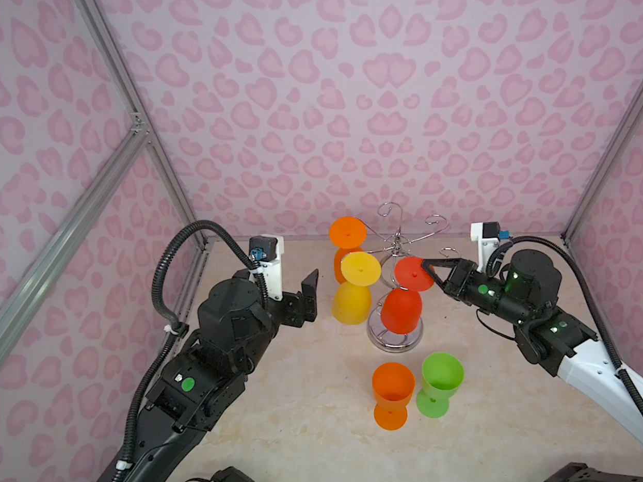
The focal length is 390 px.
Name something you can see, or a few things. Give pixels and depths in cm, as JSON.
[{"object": "green plastic wine glass", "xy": [443, 372], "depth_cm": 82.4}, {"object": "chrome wire wine glass rack", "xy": [387, 250], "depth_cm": 76.6}]
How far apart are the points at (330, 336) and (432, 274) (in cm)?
41.6
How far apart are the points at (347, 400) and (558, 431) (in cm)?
47.4
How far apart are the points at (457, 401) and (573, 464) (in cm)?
26.1
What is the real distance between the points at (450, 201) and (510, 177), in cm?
18.0
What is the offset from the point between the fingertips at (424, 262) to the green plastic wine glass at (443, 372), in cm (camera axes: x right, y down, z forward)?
5.7, 23.2, 11.3
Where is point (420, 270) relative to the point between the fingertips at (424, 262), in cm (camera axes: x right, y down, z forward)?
-0.9, 1.4, -0.8
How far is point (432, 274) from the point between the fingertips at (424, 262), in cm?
3.3
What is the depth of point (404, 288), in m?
0.679
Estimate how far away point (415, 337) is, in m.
0.984
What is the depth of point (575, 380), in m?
0.523
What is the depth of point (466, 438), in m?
0.844
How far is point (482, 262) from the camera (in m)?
0.638
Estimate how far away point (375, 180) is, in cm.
110.6
